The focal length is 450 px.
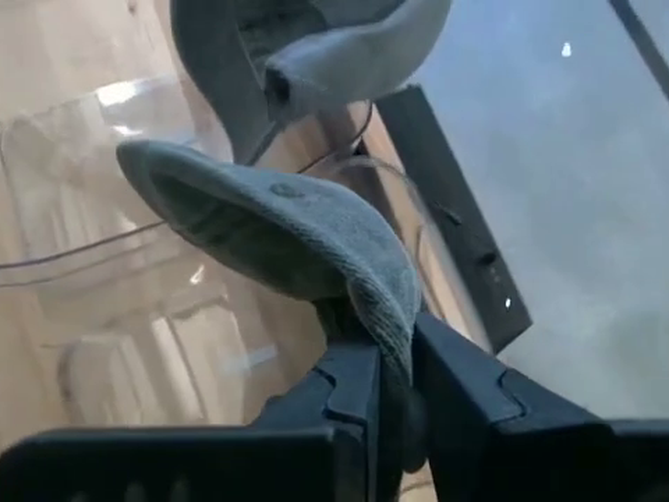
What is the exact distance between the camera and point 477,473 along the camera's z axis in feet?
0.21

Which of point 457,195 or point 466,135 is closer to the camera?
point 457,195

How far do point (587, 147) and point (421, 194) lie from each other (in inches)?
36.68

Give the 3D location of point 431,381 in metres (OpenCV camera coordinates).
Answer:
(0.018, 0.025, 0.084)

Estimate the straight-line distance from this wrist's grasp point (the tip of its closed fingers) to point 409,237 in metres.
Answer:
0.24

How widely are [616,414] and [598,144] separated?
806 mm

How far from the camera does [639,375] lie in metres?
1.18

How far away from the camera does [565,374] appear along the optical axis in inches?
46.37

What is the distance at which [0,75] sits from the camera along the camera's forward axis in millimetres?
367

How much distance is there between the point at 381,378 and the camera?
0.08 meters

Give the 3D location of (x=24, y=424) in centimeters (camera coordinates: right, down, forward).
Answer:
(-20.1, 11.3, 30.1)

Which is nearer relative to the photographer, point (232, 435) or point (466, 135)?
point (232, 435)

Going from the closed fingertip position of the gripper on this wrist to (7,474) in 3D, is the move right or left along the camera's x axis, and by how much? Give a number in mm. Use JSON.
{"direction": "left", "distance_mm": 42}

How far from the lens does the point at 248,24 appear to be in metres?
0.28

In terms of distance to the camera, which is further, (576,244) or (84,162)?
(576,244)

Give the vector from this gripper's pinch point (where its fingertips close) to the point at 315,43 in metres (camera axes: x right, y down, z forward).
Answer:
(-0.023, -0.095, 0.058)

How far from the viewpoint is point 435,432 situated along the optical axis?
83 millimetres

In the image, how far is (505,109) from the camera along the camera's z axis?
138.6cm

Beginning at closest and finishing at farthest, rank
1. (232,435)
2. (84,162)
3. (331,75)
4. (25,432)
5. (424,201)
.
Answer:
(232,435)
(331,75)
(25,432)
(84,162)
(424,201)

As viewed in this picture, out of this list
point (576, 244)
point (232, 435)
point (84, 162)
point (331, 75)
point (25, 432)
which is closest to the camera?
point (232, 435)

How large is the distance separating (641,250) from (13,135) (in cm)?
148.2

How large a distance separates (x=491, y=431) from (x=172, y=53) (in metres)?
0.40

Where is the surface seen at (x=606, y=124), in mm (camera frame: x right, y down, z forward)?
(872, -404, 1390)

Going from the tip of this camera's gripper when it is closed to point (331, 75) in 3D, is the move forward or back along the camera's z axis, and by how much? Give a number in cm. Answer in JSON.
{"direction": "forward", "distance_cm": 6.4}

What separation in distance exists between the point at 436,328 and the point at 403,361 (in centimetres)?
1.2

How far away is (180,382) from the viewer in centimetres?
31.2

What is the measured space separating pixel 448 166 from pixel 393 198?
44.4 cm
